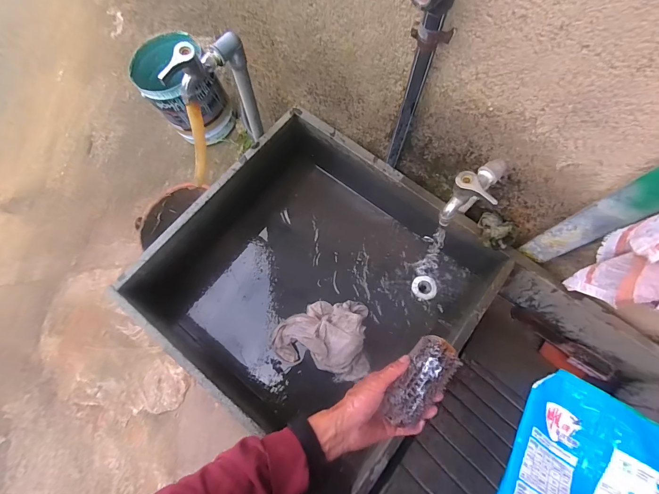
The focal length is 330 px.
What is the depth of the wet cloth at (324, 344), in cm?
71.2
